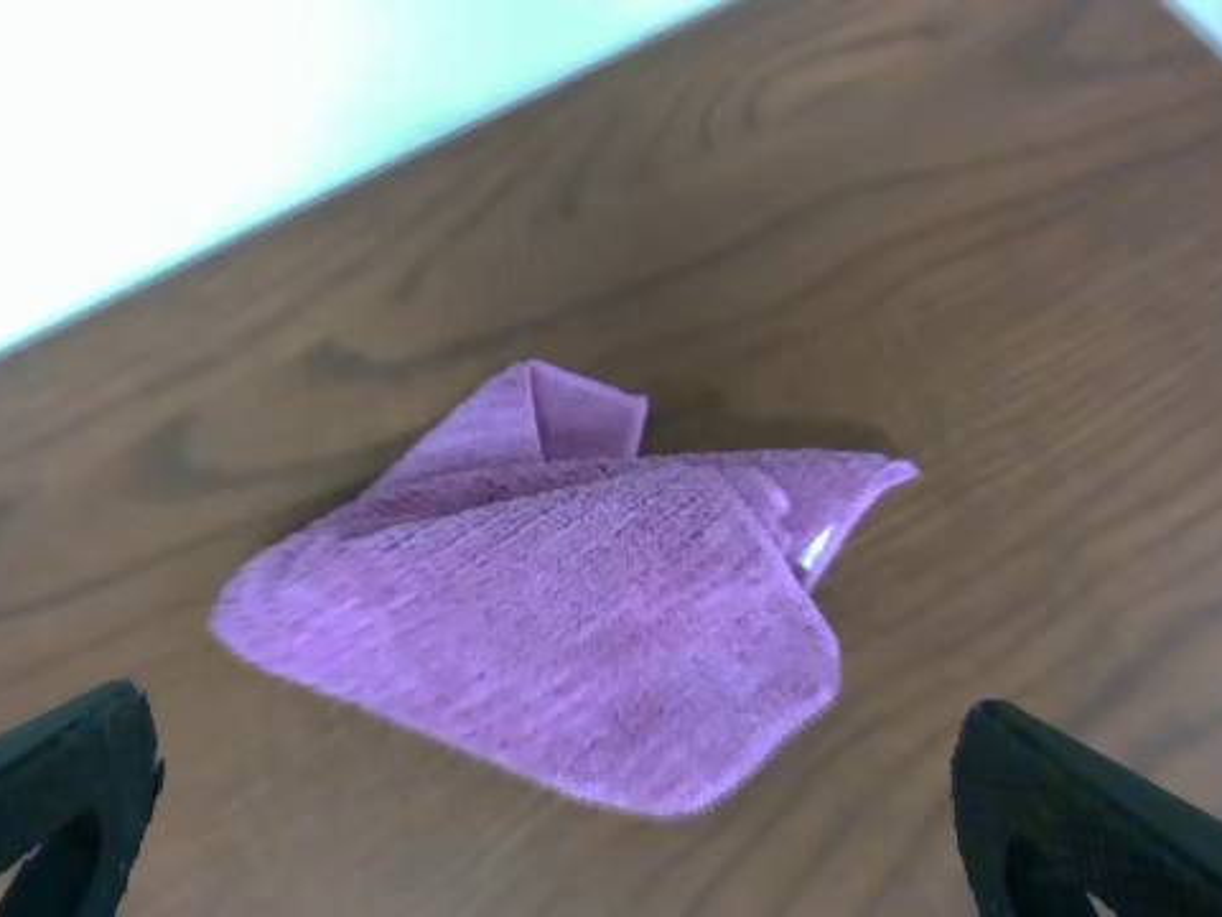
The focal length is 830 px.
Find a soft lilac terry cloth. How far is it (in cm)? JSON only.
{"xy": [543, 599], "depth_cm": 24.1}
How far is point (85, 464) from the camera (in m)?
0.321
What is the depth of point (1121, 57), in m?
0.338
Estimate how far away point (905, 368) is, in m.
0.304
